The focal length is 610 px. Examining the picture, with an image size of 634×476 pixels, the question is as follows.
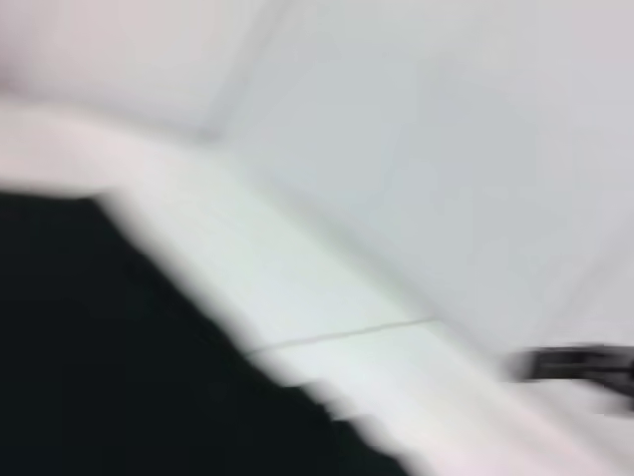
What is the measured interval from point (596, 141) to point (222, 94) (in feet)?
2.170

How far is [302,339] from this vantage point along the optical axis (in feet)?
2.172

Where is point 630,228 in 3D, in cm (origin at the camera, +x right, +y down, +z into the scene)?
(42.8, -1.4, 84.4)

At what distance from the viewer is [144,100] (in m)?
1.051

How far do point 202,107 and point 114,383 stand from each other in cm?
78.9

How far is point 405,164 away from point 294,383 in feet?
1.785

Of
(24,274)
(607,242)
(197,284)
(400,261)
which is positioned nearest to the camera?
(24,274)

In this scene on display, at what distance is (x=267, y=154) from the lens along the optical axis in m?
1.165

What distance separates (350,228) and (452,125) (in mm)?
243

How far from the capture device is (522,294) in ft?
3.011

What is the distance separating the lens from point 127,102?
102.9 cm

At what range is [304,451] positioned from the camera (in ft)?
1.587

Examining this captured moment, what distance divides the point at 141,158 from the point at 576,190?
0.633 meters

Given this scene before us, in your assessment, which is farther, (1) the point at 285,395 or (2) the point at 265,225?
(2) the point at 265,225

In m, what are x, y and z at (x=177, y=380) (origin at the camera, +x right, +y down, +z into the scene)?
(-0.112, 0.115, 0.488)

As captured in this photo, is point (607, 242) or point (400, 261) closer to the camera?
point (607, 242)

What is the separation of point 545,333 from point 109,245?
628 mm

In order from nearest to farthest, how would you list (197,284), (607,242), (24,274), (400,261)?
(24,274)
(197,284)
(607,242)
(400,261)

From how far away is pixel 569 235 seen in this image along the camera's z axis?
885 mm

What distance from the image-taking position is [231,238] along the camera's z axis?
0.812m

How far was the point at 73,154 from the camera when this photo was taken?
0.783 meters

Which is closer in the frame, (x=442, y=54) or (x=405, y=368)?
(x=405, y=368)

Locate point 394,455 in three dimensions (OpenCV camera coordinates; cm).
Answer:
(6.9, 19.6, 54.9)
